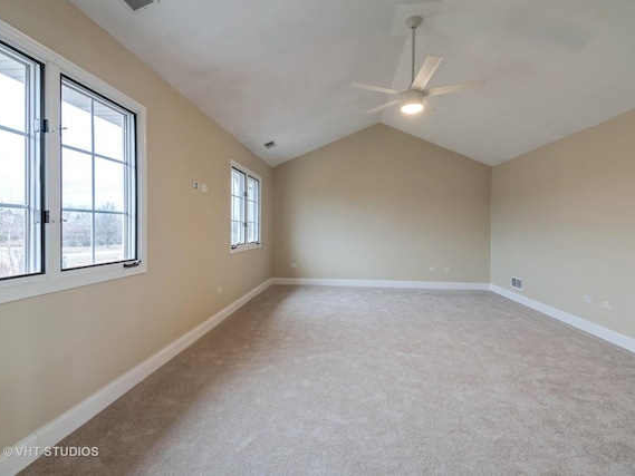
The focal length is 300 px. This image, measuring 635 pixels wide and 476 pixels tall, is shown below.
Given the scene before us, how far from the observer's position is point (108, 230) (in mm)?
2295

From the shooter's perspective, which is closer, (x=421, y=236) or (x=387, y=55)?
(x=387, y=55)

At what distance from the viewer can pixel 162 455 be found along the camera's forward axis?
1.67m

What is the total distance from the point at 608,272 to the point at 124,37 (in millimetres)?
5312

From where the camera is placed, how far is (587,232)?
371cm

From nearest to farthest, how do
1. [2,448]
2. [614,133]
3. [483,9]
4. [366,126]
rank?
[2,448]
[483,9]
[614,133]
[366,126]

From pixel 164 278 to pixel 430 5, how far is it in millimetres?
3459

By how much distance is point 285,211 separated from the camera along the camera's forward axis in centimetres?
661

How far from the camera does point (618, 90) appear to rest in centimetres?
292

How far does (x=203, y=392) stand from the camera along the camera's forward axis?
230 cm

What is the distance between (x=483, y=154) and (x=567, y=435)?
200 inches

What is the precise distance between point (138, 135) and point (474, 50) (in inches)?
132

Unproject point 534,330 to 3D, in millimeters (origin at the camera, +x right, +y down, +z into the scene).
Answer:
(2744, 1171, 3705)

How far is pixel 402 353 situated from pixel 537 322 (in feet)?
7.72

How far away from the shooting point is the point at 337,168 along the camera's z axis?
645 centimetres

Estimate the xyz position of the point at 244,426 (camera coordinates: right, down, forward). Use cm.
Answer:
(-46, 121, 191)

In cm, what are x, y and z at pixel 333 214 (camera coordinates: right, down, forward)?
(35, -51, 648)

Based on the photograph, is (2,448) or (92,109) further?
(92,109)

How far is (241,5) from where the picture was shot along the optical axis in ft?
7.02

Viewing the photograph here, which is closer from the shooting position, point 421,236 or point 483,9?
point 483,9

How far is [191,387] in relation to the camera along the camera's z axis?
238 centimetres

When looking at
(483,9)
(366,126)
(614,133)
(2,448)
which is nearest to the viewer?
(2,448)

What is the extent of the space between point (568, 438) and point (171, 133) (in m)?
3.85
